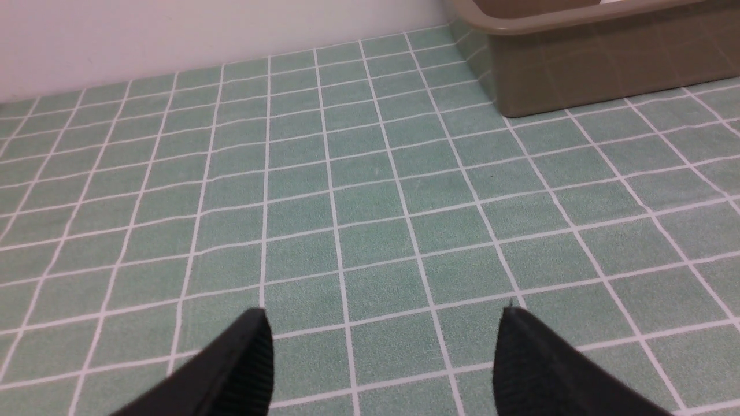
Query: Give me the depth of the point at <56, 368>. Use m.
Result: 0.295m.
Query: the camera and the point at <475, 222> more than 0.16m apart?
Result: Yes.
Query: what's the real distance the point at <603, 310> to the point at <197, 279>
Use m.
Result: 0.242m.
